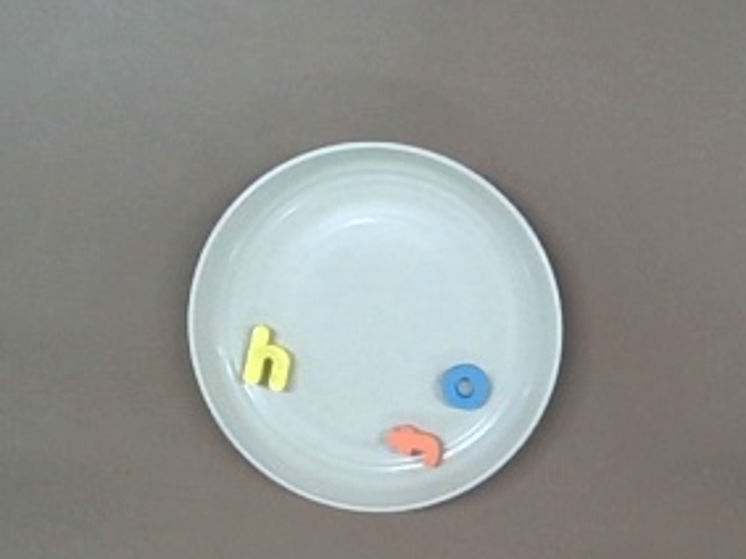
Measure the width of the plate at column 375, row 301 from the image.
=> 19.8cm
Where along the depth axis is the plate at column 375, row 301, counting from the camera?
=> 55.8cm
